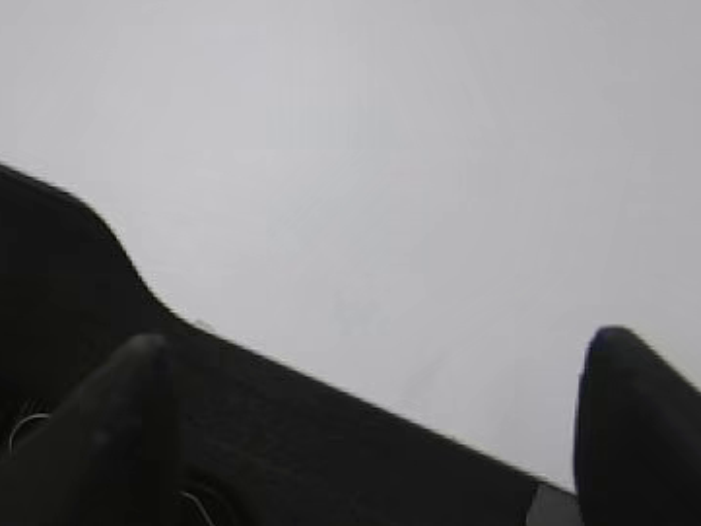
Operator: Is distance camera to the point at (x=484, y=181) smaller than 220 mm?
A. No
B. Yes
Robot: A
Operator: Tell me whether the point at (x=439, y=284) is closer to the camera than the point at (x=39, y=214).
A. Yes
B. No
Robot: A
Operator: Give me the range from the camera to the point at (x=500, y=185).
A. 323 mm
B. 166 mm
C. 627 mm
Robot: A
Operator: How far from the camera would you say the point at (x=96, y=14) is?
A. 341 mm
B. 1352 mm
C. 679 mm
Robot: A
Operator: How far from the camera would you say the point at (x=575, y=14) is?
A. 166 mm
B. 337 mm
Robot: B
